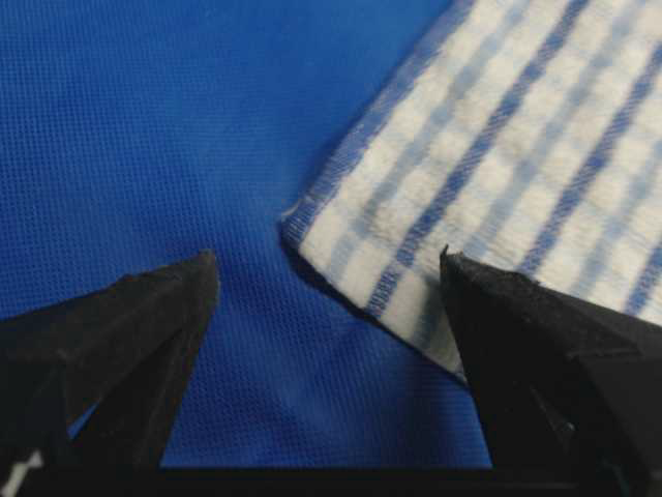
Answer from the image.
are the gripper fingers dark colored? yes, they're black
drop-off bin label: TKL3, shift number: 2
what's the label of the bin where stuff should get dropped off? the drop-off bin label is TKL3.
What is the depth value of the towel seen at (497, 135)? About 0.170 metres
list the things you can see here checkered cloth, blue fabric surface, black gripper fingers
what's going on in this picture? a checkered cloth lies on a blue fabric surface, with two dark gripper fingers reaching in from the bottom of the view.
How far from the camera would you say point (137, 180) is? About 0.165 metres
